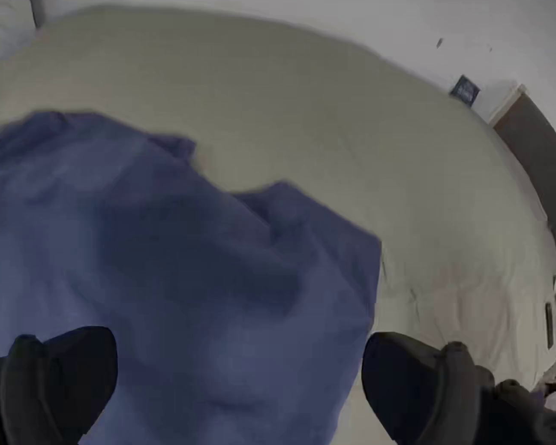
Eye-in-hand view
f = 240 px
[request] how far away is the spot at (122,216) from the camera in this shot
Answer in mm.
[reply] 187
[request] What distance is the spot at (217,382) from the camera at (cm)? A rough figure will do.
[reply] 15
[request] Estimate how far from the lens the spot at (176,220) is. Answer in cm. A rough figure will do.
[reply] 20
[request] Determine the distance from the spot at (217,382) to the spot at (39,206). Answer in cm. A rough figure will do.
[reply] 24
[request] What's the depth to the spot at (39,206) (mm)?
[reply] 162
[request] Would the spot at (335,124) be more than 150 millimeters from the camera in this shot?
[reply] Yep
